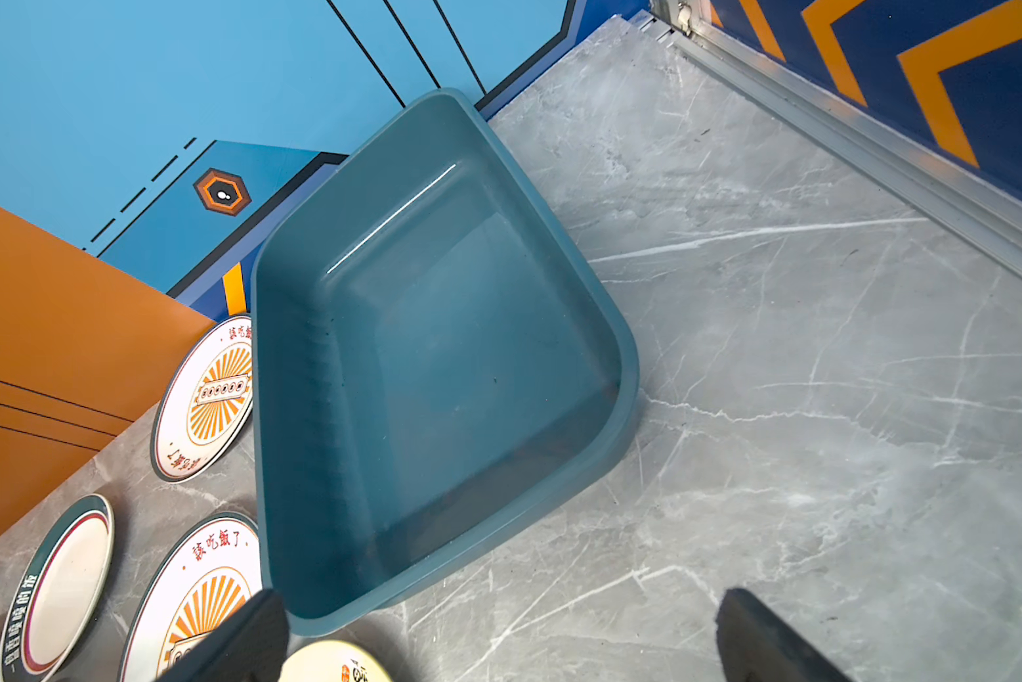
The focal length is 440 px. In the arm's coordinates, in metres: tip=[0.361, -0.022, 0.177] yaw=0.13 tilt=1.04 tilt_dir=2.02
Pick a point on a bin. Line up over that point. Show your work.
Bin: pixel (442, 359)
Going straight down, the gripper lands at: (651, 611)
Error right in the picture ≈ -0.131 m
Error up in the picture ≈ 0.164 m
Picture right, in the arm's axes = (cos(yaw), sin(yaw)) = (cos(0.13), sin(0.13)) = (0.992, 0.130)
Picture up, in the arm's axes = (-sin(yaw), cos(yaw)) = (-0.130, 0.992)
Move = error right × picture right + error up × picture up = -0.131 × (0.992, 0.130) + 0.164 × (-0.130, 0.992) = (-0.151, 0.146) m
Goal = tip + move = (0.361, -0.022) + (-0.151, 0.146) = (0.210, 0.124) m
Length of the move = √((-0.151)² + 0.146²) = 0.210 m
Lined up before moving (within 0.02 m)? 0.210 ≥ 0.02, so no
